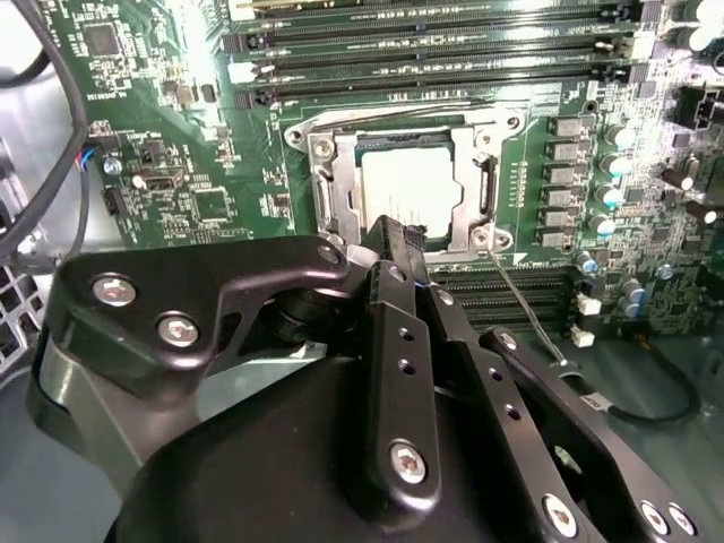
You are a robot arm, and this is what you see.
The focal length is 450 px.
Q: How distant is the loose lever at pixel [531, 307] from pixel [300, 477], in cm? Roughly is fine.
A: 20 centimeters.
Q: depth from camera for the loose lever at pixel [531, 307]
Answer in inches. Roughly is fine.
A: 9 inches.
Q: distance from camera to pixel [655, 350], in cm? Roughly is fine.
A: 23 centimeters.
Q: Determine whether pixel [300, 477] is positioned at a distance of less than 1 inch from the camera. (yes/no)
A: No.
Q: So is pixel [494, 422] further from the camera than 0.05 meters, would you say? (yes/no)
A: Yes.
